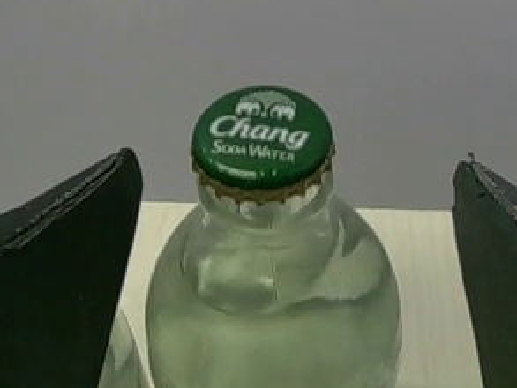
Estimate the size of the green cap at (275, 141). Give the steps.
True span: about 2.6 cm
Opposite edges: (193, 141), (332, 141)
Span in the image = 332 - 193 = 139 px
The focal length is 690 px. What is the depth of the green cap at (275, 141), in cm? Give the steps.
Distance from the camera = focal length * true span / span in the image = 690 * 2.6 / 139 = 12.9 cm
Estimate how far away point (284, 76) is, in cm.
42.9
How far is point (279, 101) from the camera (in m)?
0.136
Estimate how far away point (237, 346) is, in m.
0.150
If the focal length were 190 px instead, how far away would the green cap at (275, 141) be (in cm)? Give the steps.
Distance from the camera = focal length * true span / span in the image = 190 * 2.6 / 139 = 3.6 cm
